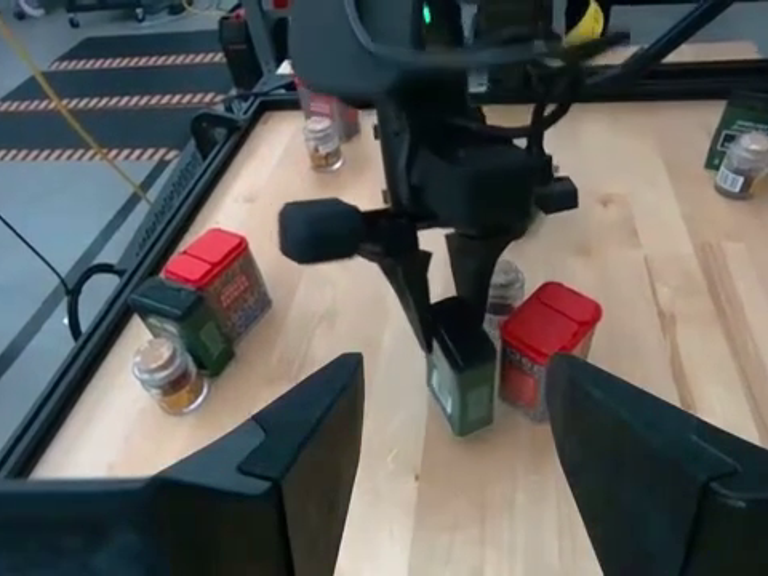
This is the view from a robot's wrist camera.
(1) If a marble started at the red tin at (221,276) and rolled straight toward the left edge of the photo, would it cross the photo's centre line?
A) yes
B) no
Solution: B) no
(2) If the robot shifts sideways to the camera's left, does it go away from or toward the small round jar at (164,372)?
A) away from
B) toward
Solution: B) toward
